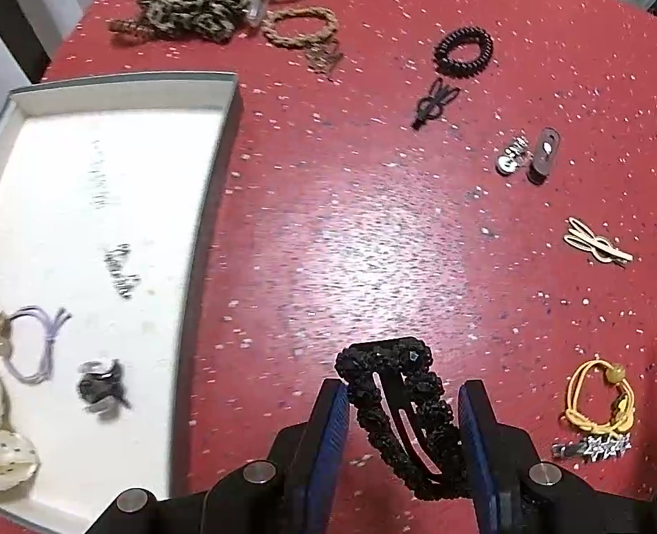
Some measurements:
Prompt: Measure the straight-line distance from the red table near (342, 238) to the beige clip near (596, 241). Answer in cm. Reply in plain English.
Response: I get 18 cm.

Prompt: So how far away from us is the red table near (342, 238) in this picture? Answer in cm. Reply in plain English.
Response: Somewhere near 26 cm.

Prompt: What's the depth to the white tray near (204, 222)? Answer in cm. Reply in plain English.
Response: About 24 cm from the camera.

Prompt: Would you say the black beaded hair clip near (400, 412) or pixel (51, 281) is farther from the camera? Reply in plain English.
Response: The farther one is pixel (51, 281).

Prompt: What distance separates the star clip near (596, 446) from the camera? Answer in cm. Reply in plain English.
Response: That's 21 cm.

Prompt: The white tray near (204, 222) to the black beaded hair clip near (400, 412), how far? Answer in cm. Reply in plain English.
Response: Estimated: 16 cm.

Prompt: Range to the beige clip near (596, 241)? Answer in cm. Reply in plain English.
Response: Estimated at 26 cm.

